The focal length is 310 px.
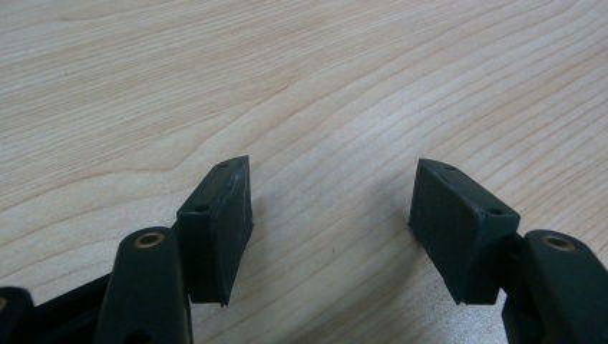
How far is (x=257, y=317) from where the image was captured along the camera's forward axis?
0.305ft

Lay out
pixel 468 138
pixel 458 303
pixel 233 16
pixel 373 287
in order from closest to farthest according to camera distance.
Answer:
1. pixel 458 303
2. pixel 373 287
3. pixel 468 138
4. pixel 233 16

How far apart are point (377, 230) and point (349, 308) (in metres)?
0.03

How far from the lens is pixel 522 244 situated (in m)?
0.07

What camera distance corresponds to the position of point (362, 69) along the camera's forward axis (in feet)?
0.46

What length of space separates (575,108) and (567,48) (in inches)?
1.55

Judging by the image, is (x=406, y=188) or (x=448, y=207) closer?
(x=448, y=207)

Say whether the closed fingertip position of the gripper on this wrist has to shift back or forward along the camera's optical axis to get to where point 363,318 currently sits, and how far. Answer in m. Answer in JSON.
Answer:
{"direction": "back", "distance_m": 0.021}

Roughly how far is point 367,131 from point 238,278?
2.89 inches

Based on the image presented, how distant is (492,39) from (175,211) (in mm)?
165

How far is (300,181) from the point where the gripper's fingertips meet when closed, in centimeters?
1.2

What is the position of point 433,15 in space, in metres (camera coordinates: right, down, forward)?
(0.067, -0.082, 0.161)

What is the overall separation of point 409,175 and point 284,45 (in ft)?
0.28

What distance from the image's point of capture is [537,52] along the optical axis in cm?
14.9

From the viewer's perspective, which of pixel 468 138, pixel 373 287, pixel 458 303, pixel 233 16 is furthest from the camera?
pixel 233 16

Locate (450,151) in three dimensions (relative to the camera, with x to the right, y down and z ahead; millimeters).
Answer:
(57, -8, 121)

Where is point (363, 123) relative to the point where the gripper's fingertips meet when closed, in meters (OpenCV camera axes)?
(0.015, -0.027, 0.014)

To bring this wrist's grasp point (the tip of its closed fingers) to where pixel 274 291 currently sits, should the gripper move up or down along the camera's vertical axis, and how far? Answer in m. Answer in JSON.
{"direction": "down", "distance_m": 0.030}

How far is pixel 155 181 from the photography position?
0.11 meters

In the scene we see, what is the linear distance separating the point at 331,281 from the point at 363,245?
1.6 cm

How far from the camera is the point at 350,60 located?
0.14 metres

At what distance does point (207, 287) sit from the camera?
7.0 cm

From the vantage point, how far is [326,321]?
0.303 ft

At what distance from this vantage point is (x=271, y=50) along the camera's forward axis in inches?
5.77

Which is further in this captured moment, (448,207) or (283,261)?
(283,261)

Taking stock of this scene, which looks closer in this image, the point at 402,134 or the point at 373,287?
the point at 373,287

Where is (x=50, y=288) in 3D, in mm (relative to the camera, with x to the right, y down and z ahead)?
(-79, 36, 96)
